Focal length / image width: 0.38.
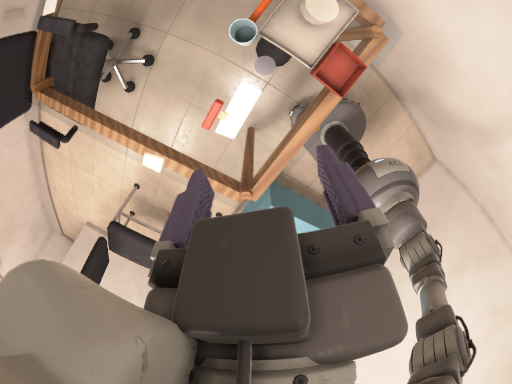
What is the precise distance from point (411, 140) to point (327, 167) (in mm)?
1929

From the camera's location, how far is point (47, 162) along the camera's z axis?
1482 millimetres

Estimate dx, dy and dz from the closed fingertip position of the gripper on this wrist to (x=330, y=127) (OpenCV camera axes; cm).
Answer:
(44.3, -37.1, 92.0)

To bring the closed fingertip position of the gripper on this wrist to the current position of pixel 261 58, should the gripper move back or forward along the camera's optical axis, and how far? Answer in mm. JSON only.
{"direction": "forward", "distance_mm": 301}

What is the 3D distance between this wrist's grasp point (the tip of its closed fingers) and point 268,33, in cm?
49.1

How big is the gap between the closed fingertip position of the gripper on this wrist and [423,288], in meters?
0.448

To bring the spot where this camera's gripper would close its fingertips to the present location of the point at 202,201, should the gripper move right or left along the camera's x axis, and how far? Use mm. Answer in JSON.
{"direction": "left", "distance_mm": 44}

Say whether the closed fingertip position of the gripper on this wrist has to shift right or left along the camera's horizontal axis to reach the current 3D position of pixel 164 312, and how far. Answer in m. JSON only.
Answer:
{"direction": "left", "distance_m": 0.038}

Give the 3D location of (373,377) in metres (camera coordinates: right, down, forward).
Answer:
(1.079, 1.704, 0.974)

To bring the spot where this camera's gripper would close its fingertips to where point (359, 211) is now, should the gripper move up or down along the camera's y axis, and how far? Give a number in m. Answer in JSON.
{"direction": "down", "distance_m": 0.026}

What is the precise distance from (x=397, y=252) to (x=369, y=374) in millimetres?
1259

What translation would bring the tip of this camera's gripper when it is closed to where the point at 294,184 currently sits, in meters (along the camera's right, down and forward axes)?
(0.310, -0.044, 1.423)

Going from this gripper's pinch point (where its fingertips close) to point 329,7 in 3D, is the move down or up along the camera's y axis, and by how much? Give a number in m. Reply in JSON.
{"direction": "up", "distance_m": 0.424}

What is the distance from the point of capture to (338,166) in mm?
115

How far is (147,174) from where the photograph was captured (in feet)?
5.393

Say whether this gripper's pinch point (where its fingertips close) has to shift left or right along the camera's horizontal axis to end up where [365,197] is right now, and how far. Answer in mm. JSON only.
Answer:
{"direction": "right", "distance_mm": 52}

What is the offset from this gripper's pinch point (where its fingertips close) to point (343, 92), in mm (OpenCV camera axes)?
(250, -273, 323)

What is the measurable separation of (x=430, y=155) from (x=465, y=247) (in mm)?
1006

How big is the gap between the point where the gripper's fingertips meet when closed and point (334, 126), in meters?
1.082

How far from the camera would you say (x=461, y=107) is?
1.535 feet
